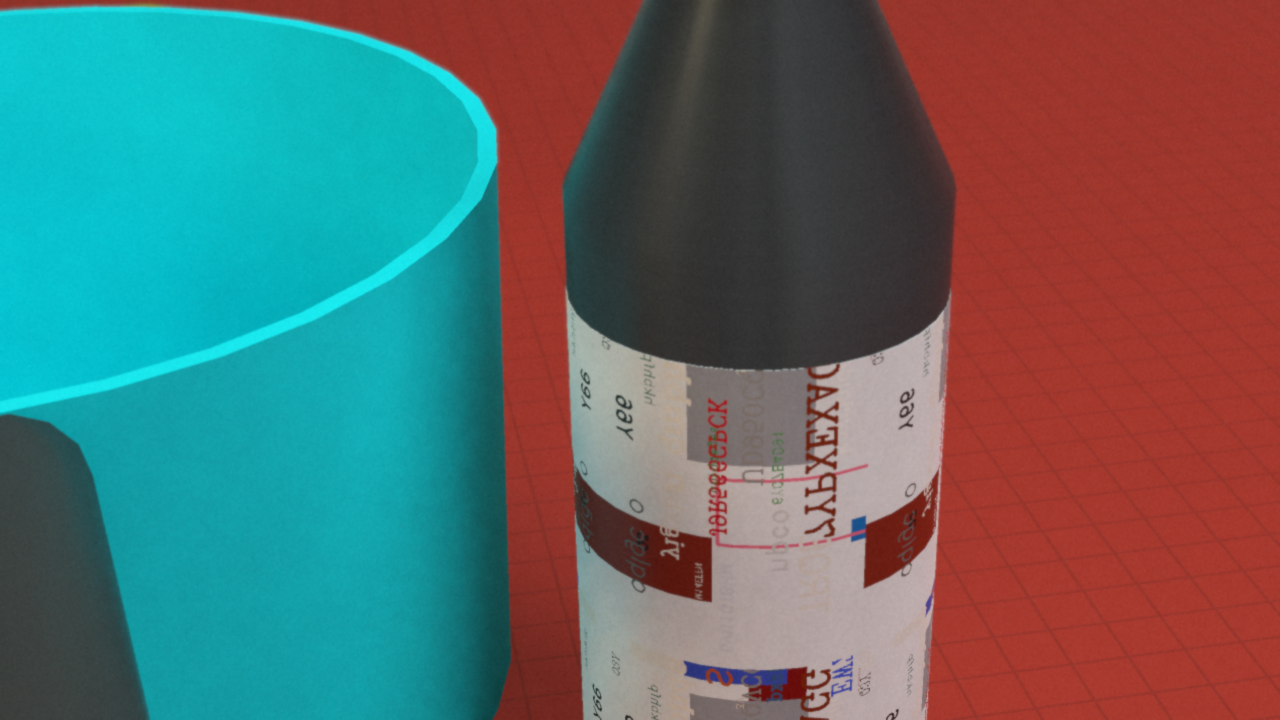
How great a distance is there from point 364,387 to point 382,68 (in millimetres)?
104

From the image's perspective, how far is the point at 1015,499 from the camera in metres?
0.399

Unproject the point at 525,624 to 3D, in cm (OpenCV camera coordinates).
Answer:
(-2.1, 4.8, 36.4)

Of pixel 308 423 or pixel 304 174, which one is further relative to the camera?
pixel 304 174

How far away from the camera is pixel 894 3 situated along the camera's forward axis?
2.268 feet

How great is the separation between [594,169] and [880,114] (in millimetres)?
38

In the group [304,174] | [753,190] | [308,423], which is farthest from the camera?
[304,174]

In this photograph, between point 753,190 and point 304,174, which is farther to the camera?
point 304,174

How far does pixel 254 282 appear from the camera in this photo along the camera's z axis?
40.4cm

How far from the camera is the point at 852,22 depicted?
250 mm

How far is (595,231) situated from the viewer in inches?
10.16

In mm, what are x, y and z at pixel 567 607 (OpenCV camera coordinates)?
(-13, 46, 368)

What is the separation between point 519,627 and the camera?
363 mm

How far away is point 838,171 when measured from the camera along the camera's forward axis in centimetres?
24.9

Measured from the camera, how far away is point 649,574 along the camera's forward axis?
0.902 feet

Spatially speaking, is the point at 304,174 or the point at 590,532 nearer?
the point at 590,532

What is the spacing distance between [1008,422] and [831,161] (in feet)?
0.626

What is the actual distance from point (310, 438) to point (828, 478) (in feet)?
0.230

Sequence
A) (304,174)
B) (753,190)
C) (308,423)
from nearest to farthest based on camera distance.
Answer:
1. (753,190)
2. (308,423)
3. (304,174)

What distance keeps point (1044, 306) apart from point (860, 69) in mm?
238

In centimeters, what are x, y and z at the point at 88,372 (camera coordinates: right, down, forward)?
(-11.6, 0.3, 41.7)

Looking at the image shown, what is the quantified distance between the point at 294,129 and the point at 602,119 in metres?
0.138

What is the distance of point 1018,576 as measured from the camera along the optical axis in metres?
0.374
